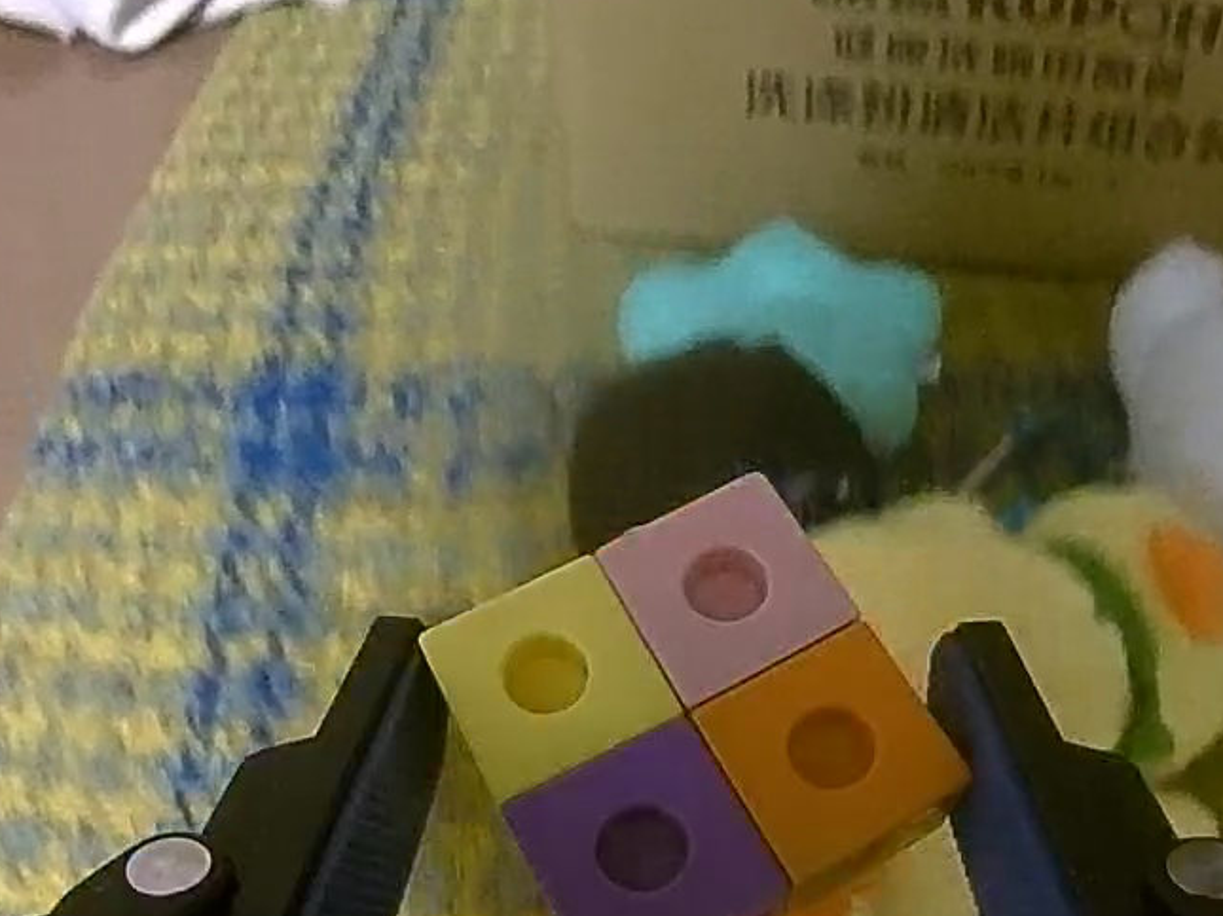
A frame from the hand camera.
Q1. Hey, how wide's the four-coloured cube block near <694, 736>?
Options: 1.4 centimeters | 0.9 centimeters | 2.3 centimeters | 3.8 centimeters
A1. 3.8 centimeters

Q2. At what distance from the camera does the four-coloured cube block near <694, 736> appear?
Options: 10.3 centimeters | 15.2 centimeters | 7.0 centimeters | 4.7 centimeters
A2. 10.3 centimeters

